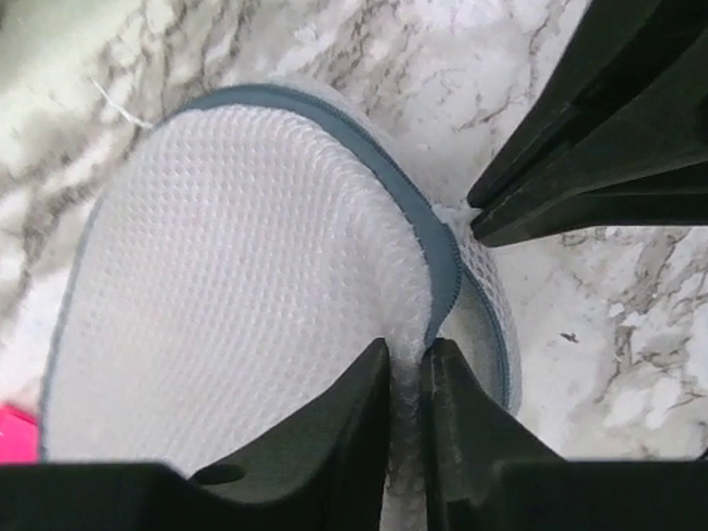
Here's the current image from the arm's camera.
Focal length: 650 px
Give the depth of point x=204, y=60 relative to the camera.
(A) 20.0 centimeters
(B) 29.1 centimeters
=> B
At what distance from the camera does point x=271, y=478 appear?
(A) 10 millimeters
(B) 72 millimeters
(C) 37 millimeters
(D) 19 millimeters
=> B
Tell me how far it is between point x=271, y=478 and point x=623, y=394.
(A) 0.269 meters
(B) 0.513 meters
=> A
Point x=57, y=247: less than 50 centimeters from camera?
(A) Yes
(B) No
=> A
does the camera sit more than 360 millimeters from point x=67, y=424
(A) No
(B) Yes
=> A
